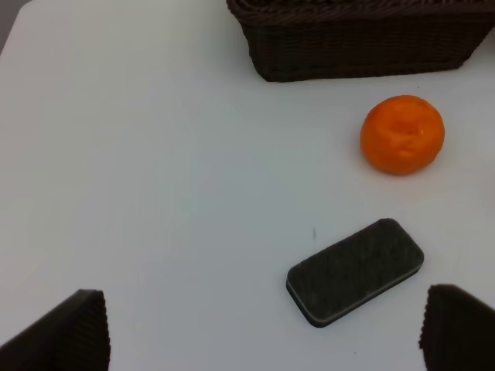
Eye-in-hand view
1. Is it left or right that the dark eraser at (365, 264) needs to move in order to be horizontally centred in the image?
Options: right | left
left
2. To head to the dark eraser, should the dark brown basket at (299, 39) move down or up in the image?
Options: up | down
down
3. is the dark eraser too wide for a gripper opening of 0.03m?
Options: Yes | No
Yes
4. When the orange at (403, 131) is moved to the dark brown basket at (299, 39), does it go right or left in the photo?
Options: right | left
left
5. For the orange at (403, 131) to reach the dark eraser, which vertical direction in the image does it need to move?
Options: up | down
down
